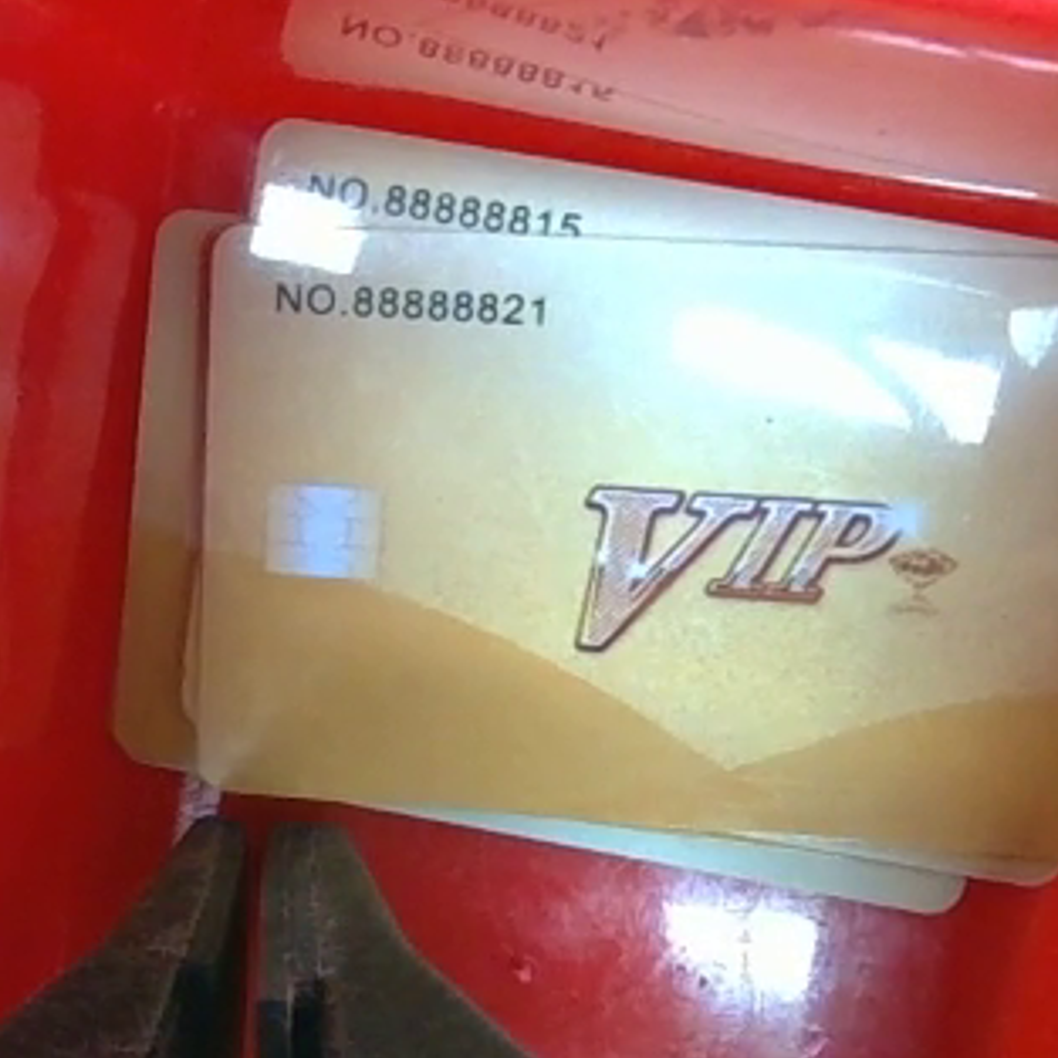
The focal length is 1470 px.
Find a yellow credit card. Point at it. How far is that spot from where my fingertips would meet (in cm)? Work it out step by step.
Where the fingertips would meet: pixel (264, 850), depth ≈ 14.9 cm
Yellow credit card: pixel (684, 508), depth ≈ 13.0 cm
Forward = object depth − fingertip depth = 13.0 − 14.9 = -1.9 cm
Right of the fingertips ≈ 3.8 cm
Down from the fingertips ≈ -3.3 cm
Straight-line distance = √(forward² + right² + down²) = √((-1.9)² + 3.8² + (-3.3)²) = 5.4 cm
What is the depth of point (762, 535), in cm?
13.0
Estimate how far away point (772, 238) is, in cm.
12.5
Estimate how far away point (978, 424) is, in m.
0.126
